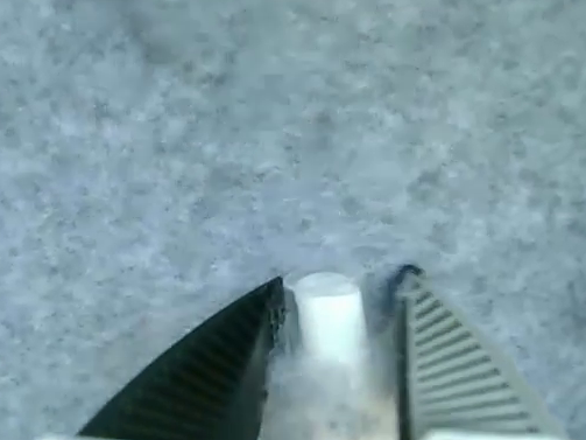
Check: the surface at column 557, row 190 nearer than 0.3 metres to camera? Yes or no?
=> Yes.
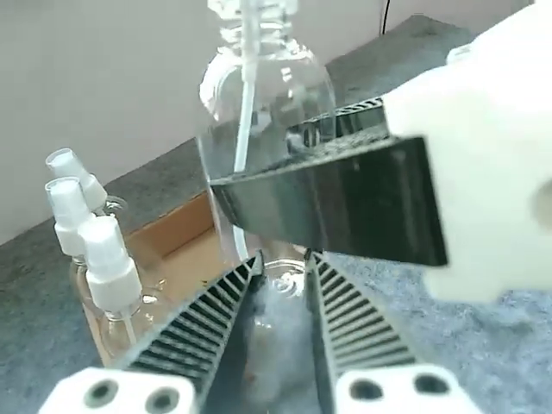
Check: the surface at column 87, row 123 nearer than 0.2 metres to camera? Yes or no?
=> No.
